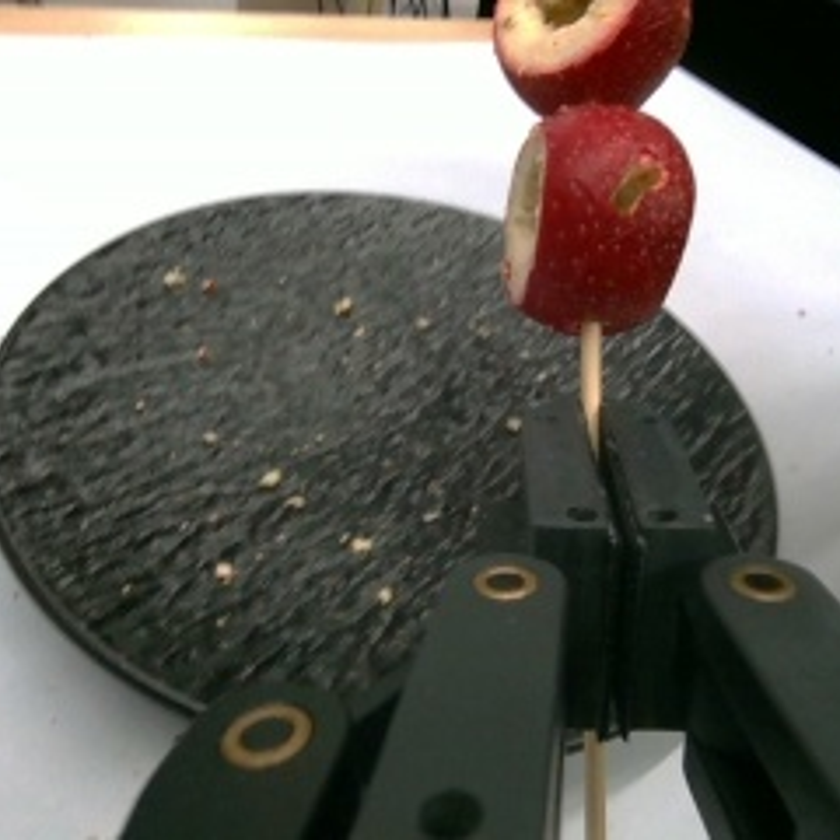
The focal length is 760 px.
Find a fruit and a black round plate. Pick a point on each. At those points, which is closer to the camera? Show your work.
Fruit: at (600, 201), depth ≈ 8.0 cm
Black round plate: at (285, 334), depth ≈ 23.1 cm
Compare the depths: 8.0 < 23.1
Closer: fruit
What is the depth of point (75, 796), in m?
0.141
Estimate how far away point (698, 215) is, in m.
0.394
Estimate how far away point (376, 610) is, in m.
0.171
